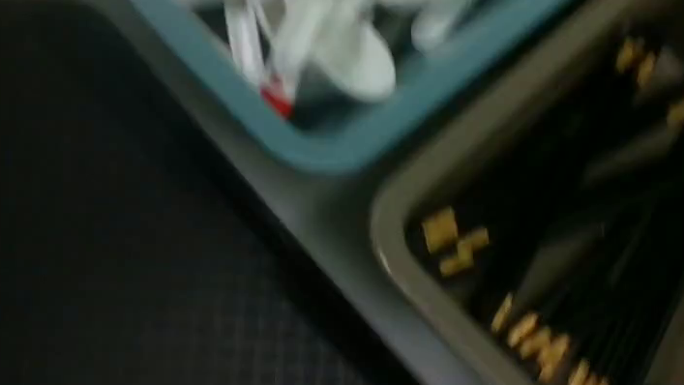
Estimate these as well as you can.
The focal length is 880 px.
### Compare the depth of the surface at (615, 354) and the surface at (400, 253). Which is farther?
the surface at (615, 354)

### What is the distance between the camera and the surface at (431, 165)?
14.4 inches

### Please verify whether the lens is less than 20 inches from the surface at (314, 136).
yes

### Which is the far one, the surface at (181, 285) or the surface at (229, 88)?
the surface at (181, 285)

### In this picture, how far from the camera is the surface at (43, 226)?
15.6 inches

